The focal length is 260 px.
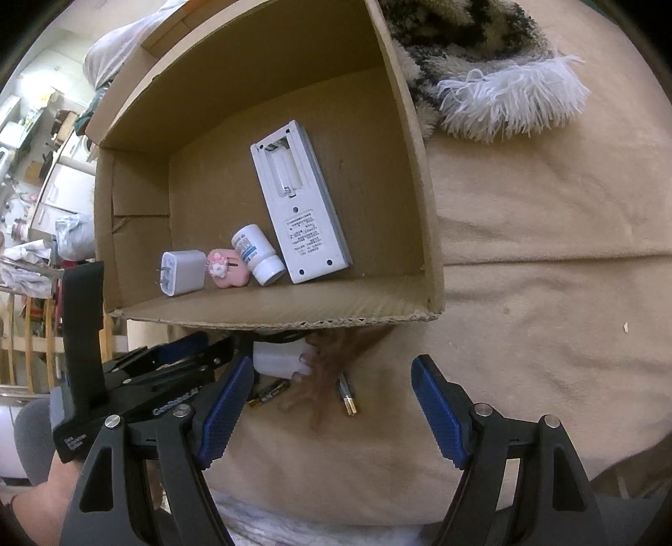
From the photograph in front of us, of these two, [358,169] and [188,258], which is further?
[188,258]

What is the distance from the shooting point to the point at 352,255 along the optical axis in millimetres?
182

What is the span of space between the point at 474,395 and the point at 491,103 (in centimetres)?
19.7

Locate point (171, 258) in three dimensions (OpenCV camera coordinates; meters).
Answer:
(-0.154, -0.031, 0.209)

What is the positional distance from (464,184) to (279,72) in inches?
6.61

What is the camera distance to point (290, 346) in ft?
0.592

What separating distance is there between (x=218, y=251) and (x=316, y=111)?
152 mm

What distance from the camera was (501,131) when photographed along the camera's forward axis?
0.133 m

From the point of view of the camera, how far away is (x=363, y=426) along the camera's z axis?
163mm

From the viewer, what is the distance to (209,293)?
21.1 centimetres

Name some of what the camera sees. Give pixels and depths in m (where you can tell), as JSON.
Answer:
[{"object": "remote", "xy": [300, 206], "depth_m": 0.174}, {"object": "dark battery", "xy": [269, 393], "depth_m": 0.192}, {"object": "cardboard box", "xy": [424, 202], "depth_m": 0.075}, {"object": "beige blanket", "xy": [546, 294], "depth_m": 0.128}, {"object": "shaggy rug", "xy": [483, 76]}, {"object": "white block", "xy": [279, 357], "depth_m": 0.182}]

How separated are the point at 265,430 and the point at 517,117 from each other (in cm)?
31.4

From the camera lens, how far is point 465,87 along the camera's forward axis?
0.400 ft

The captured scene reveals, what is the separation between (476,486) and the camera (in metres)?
0.042

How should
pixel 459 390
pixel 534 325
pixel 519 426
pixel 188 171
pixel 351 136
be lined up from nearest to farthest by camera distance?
pixel 519 426 < pixel 459 390 < pixel 534 325 < pixel 351 136 < pixel 188 171

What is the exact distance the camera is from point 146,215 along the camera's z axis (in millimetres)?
225

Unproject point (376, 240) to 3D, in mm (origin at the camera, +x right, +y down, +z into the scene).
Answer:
(29, -36, 176)

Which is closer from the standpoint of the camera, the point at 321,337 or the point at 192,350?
the point at 321,337
